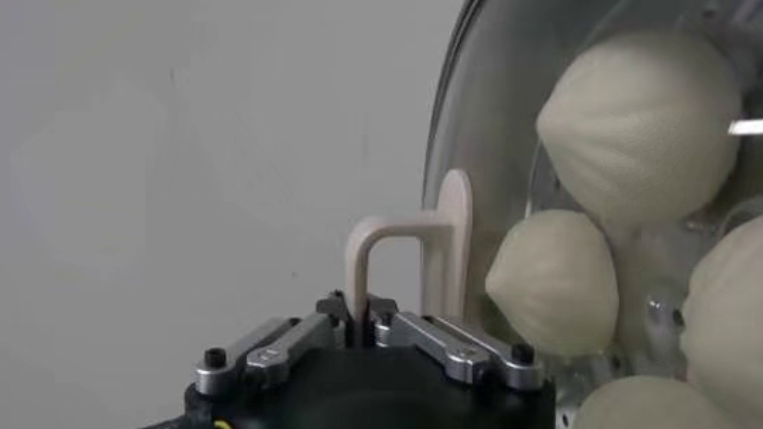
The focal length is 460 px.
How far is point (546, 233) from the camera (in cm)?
23.8
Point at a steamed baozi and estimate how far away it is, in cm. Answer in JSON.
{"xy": [641, 110], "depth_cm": 16.2}
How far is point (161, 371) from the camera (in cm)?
53.0
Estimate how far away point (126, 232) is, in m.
0.519
